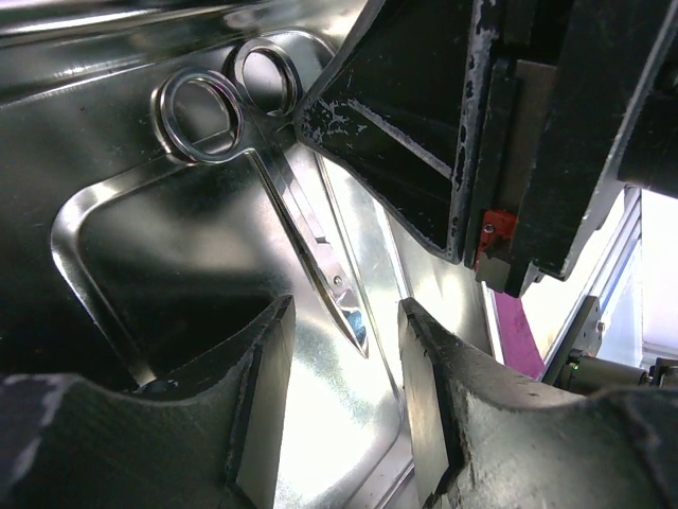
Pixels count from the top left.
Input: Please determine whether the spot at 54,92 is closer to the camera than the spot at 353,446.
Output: Yes.
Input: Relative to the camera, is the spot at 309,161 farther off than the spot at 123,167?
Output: Yes.
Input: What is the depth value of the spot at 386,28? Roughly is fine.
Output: 95 mm.
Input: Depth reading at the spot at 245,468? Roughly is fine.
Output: 81 mm.
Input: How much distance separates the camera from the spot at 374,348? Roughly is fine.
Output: 196 mm.
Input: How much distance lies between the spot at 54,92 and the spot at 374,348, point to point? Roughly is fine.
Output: 153 mm.
